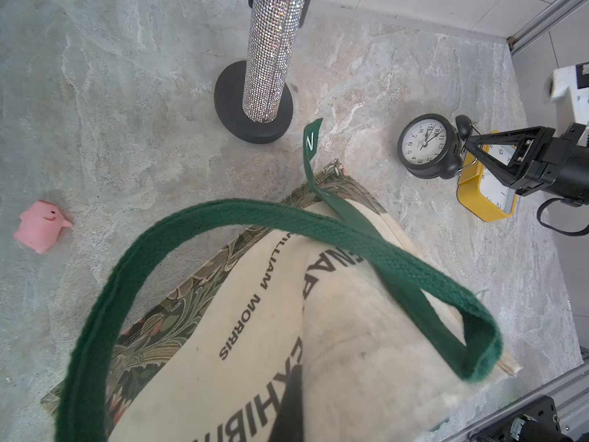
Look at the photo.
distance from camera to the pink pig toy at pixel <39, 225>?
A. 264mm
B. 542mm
A
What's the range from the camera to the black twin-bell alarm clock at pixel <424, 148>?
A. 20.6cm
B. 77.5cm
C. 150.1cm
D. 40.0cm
D
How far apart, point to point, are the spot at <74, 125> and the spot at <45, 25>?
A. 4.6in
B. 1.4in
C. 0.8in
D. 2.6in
A
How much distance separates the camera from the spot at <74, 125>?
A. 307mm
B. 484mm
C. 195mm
A
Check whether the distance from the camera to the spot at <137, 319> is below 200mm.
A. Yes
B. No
B
